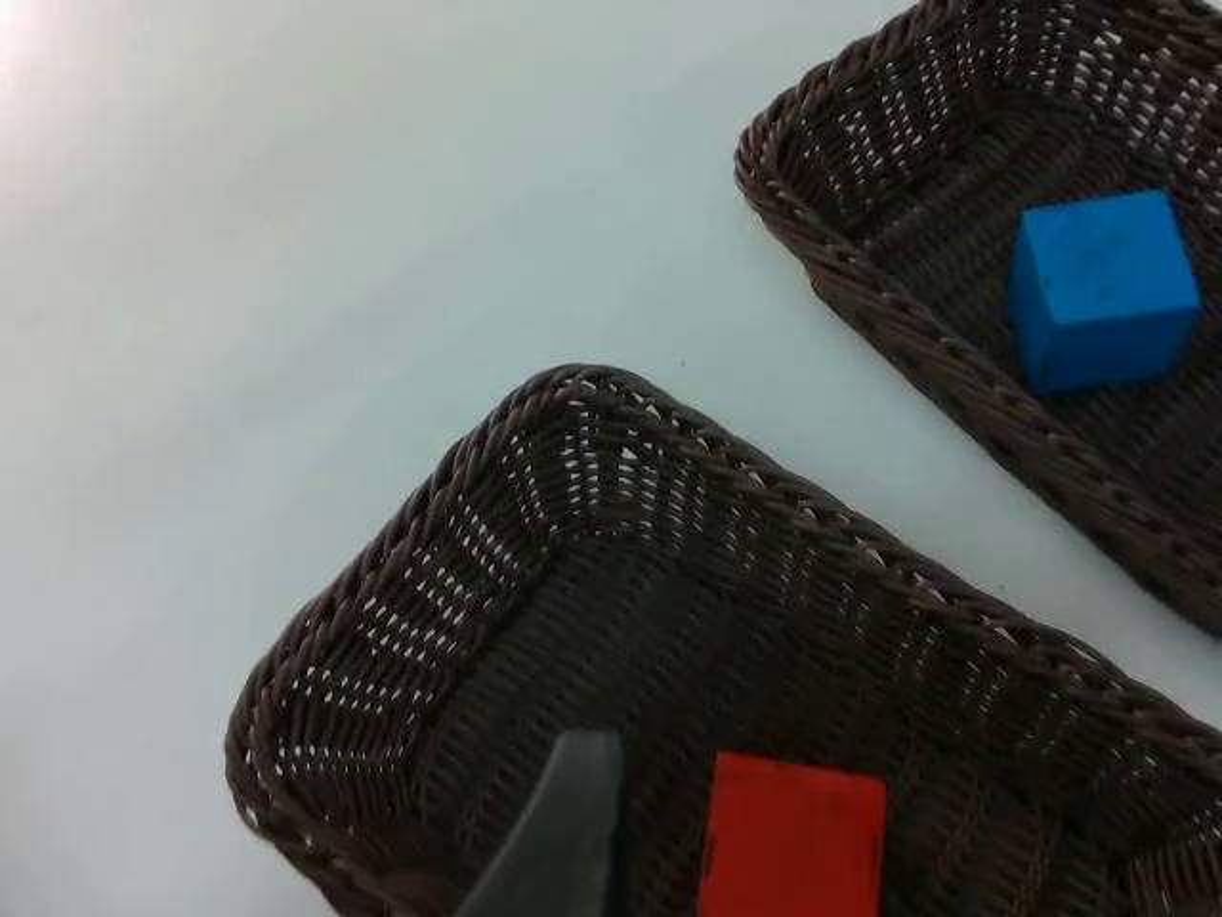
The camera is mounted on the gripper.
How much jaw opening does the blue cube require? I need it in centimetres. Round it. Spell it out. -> Seven centimetres
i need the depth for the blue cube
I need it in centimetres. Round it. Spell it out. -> Forty centimetres
